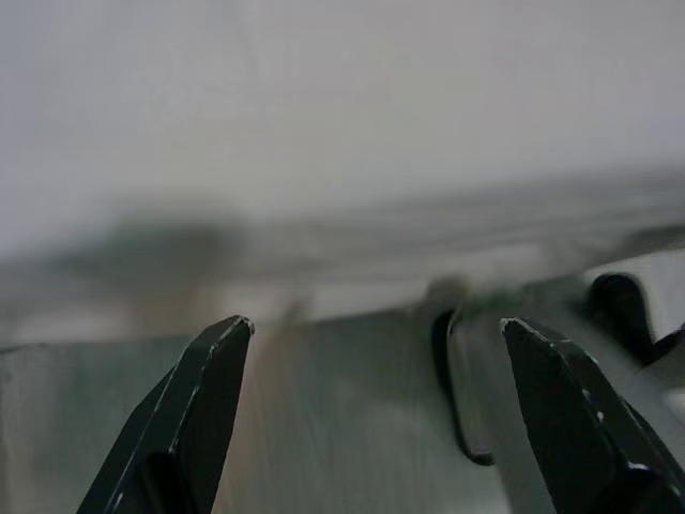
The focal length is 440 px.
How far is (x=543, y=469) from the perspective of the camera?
9.2 centimetres

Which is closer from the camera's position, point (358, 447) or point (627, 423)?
point (627, 423)

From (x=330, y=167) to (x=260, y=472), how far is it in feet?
1.75

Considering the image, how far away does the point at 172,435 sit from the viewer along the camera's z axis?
0.220 ft

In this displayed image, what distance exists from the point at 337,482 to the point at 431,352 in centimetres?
21.4

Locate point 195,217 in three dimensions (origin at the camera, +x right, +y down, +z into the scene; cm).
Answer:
(-6.3, -1.6, 18.1)

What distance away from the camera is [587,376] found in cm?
7.9

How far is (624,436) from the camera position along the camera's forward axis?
0.07 m

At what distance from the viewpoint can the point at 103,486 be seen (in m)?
0.06

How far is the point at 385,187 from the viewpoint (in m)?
0.18

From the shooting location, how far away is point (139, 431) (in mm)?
69

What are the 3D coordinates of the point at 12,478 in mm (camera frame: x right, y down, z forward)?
(-449, 300, 582)

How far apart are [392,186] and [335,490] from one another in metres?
0.53

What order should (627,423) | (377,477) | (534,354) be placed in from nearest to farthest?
(627,423)
(534,354)
(377,477)

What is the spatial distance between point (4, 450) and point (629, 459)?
0.75 m

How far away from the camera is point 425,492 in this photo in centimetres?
57.1

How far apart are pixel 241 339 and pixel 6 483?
0.70 m

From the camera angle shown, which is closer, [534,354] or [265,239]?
[534,354]

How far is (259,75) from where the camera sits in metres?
0.17

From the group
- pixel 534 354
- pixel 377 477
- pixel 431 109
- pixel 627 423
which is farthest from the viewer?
pixel 377 477

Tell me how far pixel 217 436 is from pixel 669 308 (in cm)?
68.9

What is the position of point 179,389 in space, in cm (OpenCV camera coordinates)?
(-2.9, 2.3, 7.6)
